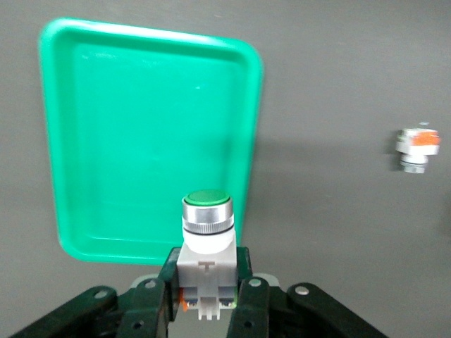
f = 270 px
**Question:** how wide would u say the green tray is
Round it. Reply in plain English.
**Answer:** About 0.26 m across.

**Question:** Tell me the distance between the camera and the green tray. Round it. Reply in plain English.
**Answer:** It's roughly 0.37 m from the lens.

